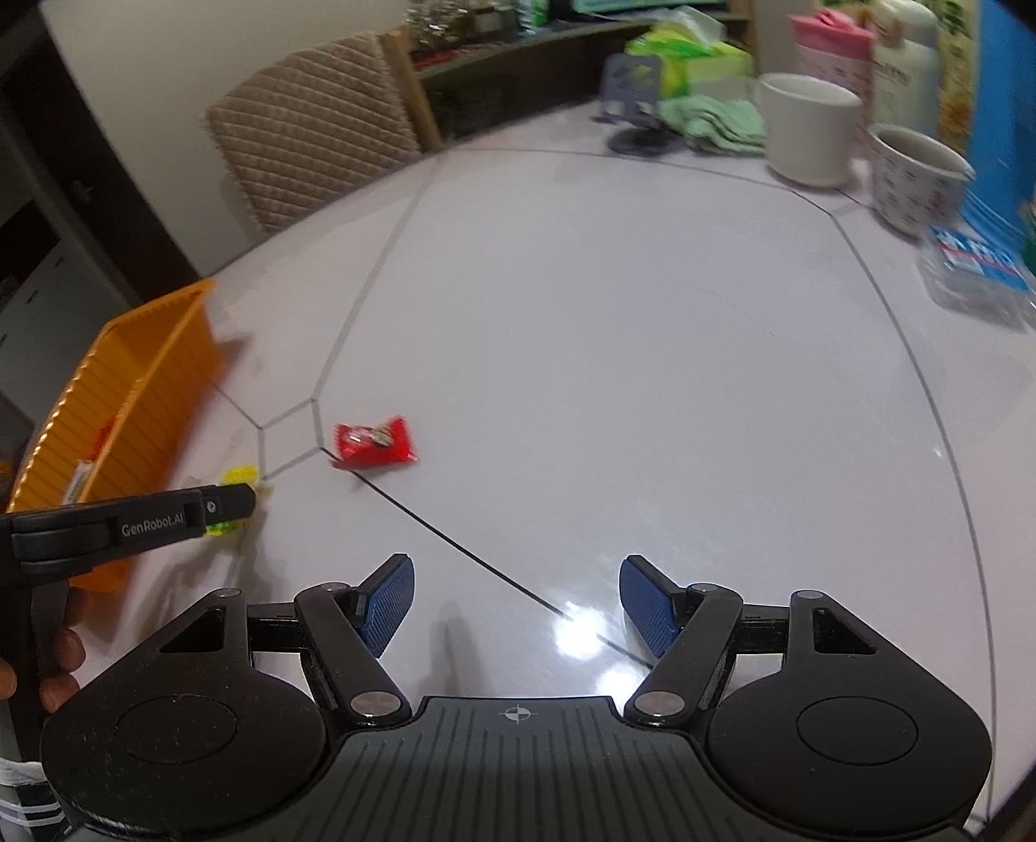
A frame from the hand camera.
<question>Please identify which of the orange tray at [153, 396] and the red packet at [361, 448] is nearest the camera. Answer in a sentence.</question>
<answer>Of the orange tray at [153, 396] and the red packet at [361, 448], the camera is closer to the red packet.</answer>
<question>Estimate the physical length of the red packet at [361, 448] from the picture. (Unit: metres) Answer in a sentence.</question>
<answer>Physically, the red packet at [361, 448] is about 0.040 m in length.</answer>
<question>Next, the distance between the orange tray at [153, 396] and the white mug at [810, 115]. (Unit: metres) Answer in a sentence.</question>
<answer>The distance from the orange tray at [153, 396] to the white mug at [810, 115] is 0.526 m.</answer>
